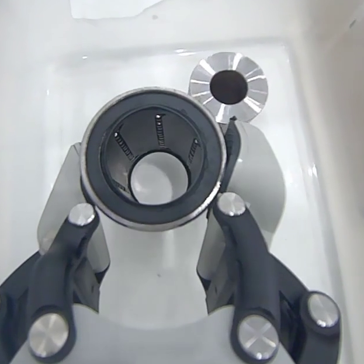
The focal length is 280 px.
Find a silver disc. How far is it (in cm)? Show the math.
Location: (229, 86)
Edges: (204, 59), (258, 114)
Span in pixels = √((258 - 204)² + (114 - 59)²) = 77 px
True span ≈ 3.8 cm
Depth = focal length · true span / span in pixels = 280 · 3.8 / 77 = 13.8 cm
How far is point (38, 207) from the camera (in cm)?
17.3
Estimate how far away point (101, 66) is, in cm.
19.3
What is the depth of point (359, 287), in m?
0.144
